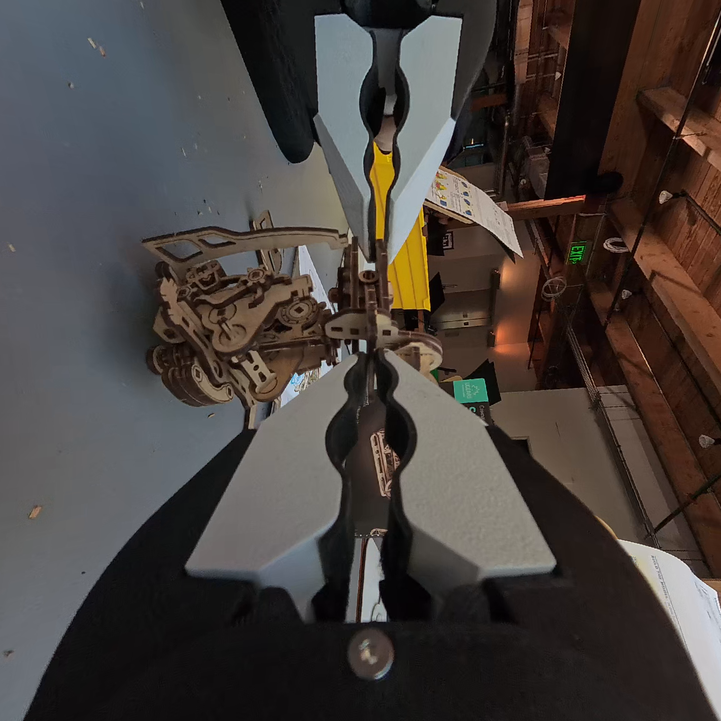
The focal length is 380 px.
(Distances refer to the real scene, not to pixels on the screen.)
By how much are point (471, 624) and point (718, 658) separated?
64.6 cm

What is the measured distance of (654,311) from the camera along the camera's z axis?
4516mm

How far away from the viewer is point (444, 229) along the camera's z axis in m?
4.963

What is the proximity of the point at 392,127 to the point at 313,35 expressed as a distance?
0.071m

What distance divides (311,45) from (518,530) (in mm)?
201

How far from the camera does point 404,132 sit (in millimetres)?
170

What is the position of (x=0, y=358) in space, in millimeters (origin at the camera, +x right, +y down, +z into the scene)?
(-100, 0, 112)

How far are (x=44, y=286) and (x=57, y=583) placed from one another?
0.092 m

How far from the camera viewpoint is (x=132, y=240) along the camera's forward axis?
0.541 ft

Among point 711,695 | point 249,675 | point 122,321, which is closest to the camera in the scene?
point 249,675

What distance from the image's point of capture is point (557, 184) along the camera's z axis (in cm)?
503.7

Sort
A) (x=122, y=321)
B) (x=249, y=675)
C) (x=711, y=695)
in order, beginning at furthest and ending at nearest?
(x=711, y=695) > (x=122, y=321) > (x=249, y=675)

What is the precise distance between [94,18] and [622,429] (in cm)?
591.1

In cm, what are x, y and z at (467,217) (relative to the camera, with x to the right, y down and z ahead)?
(35.6, -46.0, 127.3)

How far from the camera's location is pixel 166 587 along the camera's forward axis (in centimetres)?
6.0

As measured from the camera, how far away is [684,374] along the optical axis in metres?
3.993

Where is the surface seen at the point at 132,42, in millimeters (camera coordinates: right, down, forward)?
(-97, -136, 180)

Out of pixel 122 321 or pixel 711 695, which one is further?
pixel 711 695

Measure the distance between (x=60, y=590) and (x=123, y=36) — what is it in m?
0.214

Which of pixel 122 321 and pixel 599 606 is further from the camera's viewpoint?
pixel 122 321

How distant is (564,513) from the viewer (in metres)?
0.070

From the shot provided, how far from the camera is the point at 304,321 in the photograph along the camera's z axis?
155 mm
